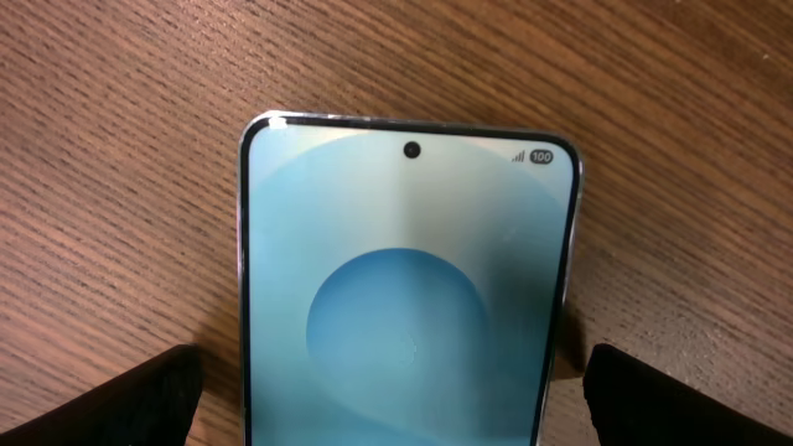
The camera is separated from the phone at pixel (405,216) by 8.9 centimetres.
The sideways and vertical offset from the gripper's axis to the phone at pixel (405,216) is 0.3 centimetres to the right and 3.5 centimetres up.
